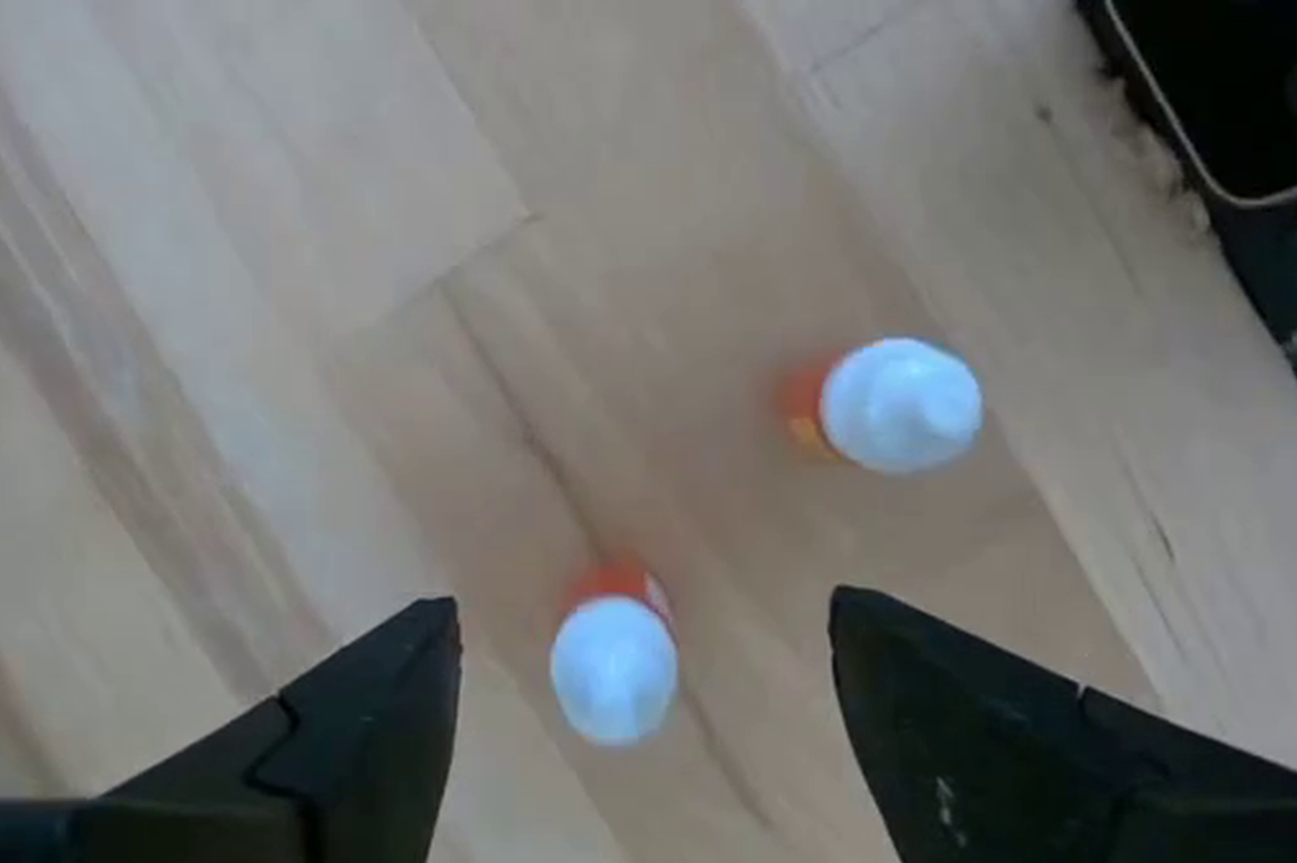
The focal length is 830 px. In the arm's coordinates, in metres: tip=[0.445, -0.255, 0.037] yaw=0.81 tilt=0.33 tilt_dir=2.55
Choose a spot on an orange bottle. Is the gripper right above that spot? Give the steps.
Orange bottle: at (614, 662)
Spot straight below the gripper: (639, 609)
Offset right in the image ≈ -0.004 m
Offset up in the image ≈ -0.006 m
Image right, in the arm's axes = (cos(yaw), sin(yaw)) = (cos(0.81), sin(0.81)) = (0.689, 0.724)
Image up, in the arm's axes = (-sin(yaw), cos(yaw)) = (-0.724, 0.689)
Move = offset right * image right + offset up * image up = -0.004 * (0.689, 0.724) + (-0.006) * (-0.724, 0.689) = (0.002, -0.007) m
New position = tip + move = (0.445, -0.255) + (0.002, -0.007) = (0.447, -0.262) m
Distance to move = sqrt(0.002^2 + (-0.007)^2) = 0.007 m
Lined up (within 0.02 m)? 0.007 < 0.02, so yes
